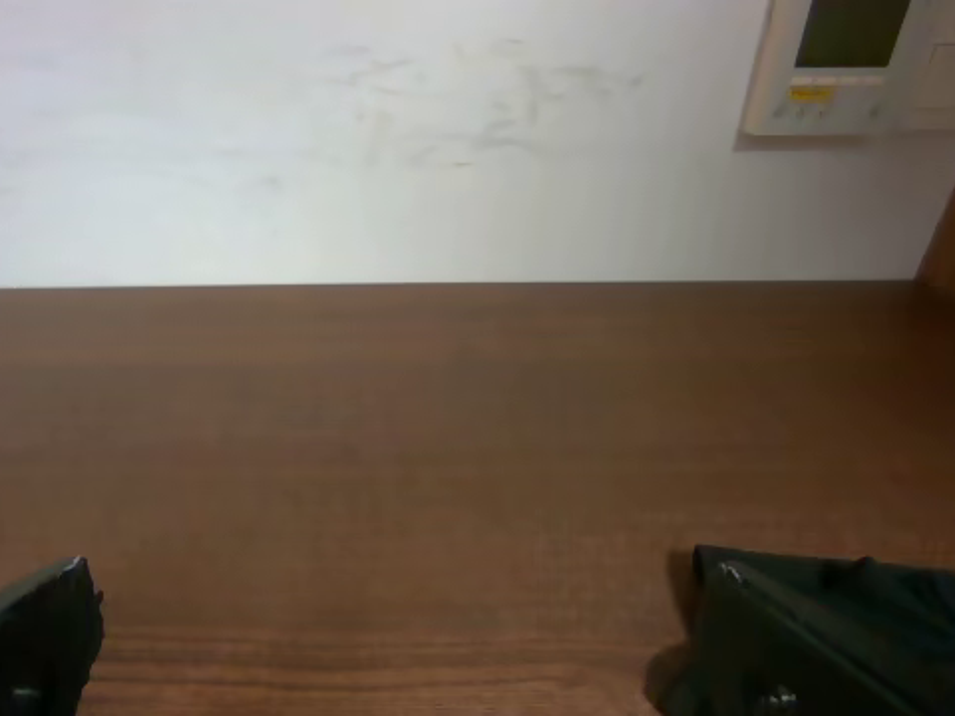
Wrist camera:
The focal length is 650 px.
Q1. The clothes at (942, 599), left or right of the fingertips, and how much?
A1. Best guess: 246 mm right.

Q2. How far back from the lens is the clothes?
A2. It's 290 mm away.

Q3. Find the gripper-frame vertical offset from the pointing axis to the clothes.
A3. Around 150 mm down, I think.

